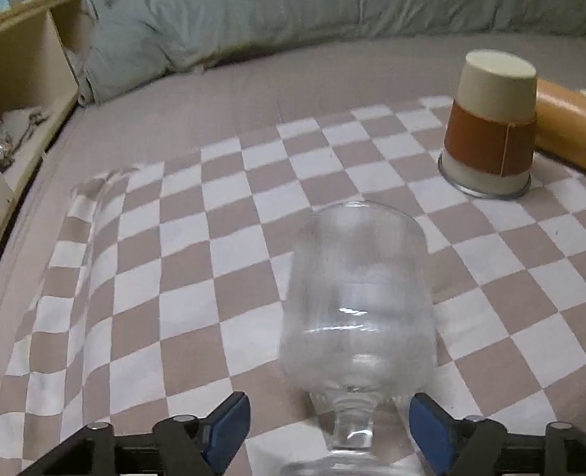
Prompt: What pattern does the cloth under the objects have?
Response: Brown and white checks

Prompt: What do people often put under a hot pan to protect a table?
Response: A trivet or heatproof mat

Prompt: Order pixel (79, 140) and the cloth seen at (182, 263) by distance to the camera: which is closest?
Response: the cloth seen at (182, 263)

Prompt: dist pixel (119, 383) to pixel (433, 115)?
Response: 37.6 cm

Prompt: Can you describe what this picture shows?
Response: A clear stemmed glass stands on a checked cloth in front of dark gripper fingers, with a pale cup with a brown band further back.

Prompt: How much farther from the viewer is pixel (149, 52) than the brown sleeve seen at (490, 134)?
Response: 52.2 cm

Prompt: Distance between the brown sleeve seen at (490, 134) and the cloth seen at (182, 263) please
Response: 24.2 cm

